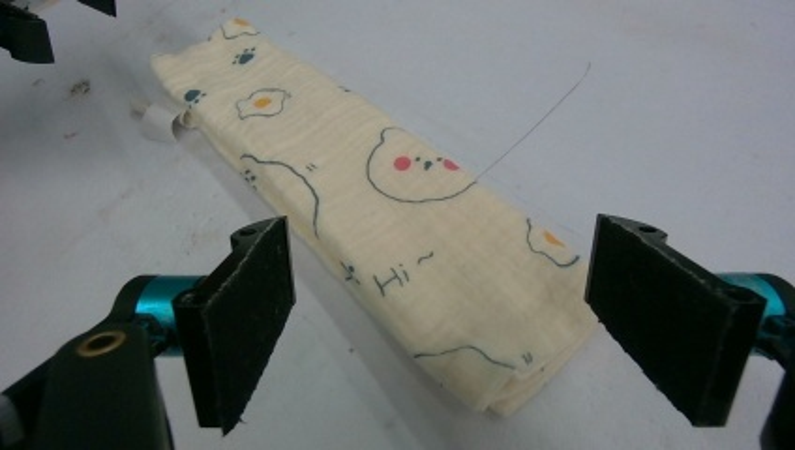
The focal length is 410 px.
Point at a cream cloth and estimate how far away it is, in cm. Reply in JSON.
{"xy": [465, 276], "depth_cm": 15.3}
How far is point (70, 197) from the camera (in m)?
0.249
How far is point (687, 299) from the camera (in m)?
0.072
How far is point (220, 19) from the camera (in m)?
0.329
